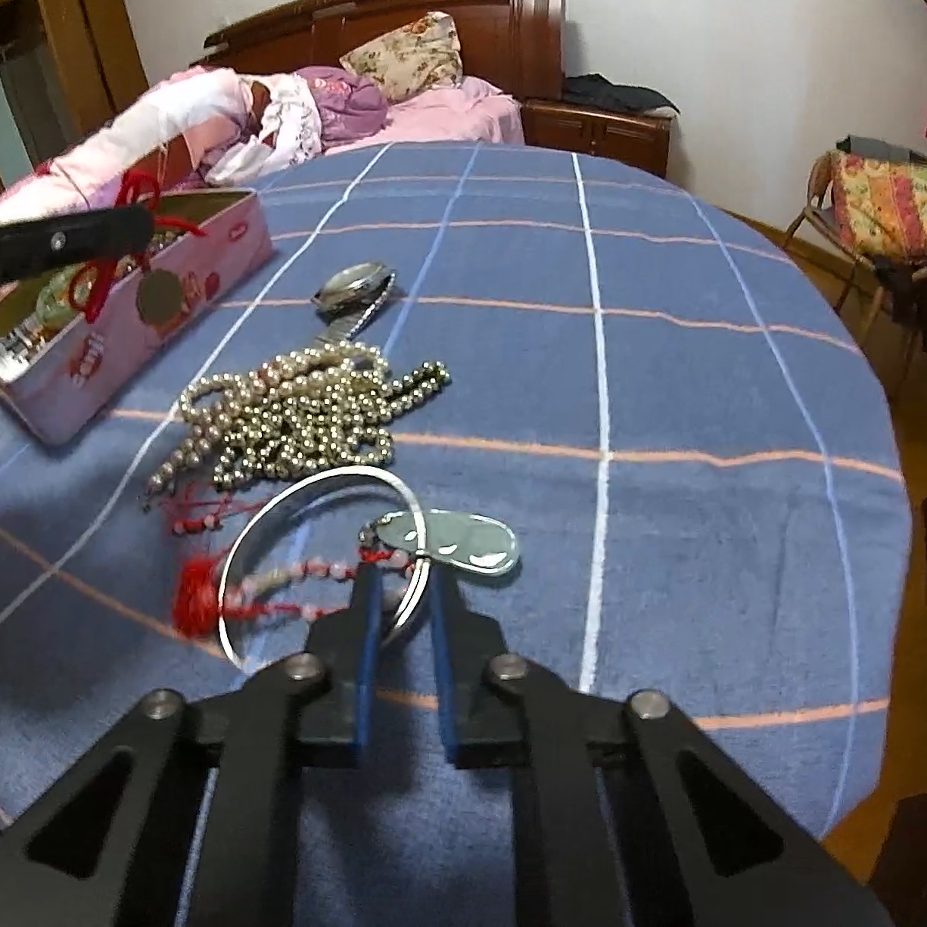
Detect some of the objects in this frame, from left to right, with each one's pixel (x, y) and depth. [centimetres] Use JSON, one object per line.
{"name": "pearl necklace", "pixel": [311, 410], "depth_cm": 17.4}
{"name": "silver wristwatch", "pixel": [353, 297], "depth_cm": 21.1}
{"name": "green jade pendant", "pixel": [473, 543], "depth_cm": 12.8}
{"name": "black folded clothing", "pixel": [595, 90], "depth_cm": 117.6}
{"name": "wooden nightstand", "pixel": [642, 142], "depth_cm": 110.8}

